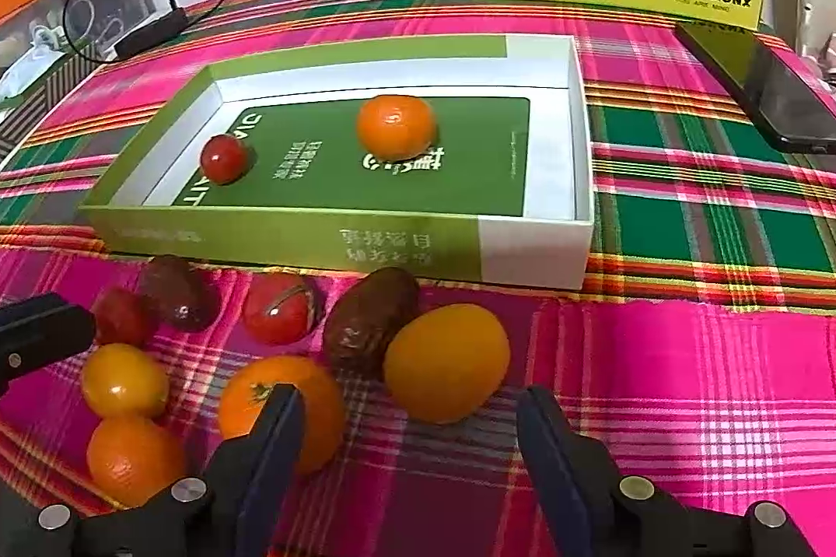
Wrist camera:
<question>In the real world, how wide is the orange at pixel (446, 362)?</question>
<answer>39 millimeters</answer>
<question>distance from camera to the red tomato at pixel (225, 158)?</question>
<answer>236 millimeters</answer>
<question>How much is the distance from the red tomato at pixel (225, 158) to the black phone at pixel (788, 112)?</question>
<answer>332 millimeters</answer>
